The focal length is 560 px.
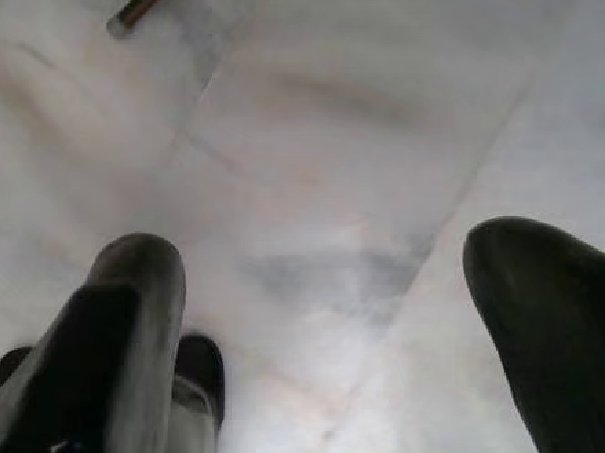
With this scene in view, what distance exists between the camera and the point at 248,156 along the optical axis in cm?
62.5

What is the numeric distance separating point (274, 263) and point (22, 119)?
0.334m

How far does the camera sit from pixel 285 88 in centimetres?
63.5

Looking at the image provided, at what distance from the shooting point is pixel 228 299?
2.005ft

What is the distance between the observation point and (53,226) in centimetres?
60.7

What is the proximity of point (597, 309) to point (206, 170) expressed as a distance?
1.881 ft

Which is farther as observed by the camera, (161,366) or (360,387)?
(360,387)

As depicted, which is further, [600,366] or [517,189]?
[517,189]

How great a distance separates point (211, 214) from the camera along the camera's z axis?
0.617 meters

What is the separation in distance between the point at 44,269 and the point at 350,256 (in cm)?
34.1

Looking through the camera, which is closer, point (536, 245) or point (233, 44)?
point (536, 245)

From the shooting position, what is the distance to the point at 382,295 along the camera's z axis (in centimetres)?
62.1

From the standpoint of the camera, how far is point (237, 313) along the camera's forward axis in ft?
2.003

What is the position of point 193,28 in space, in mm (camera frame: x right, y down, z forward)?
(-126, -229, 636)

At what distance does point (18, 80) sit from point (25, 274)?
22.5 centimetres

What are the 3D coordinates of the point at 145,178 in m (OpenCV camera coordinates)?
(-0.178, -0.054, 0.617)

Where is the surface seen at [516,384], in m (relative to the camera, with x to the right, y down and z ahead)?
(0.034, 0.025, 0.092)

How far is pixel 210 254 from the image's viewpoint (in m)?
0.614

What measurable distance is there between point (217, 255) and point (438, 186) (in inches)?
10.15

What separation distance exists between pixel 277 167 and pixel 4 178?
311mm

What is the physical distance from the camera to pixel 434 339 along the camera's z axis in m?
0.621
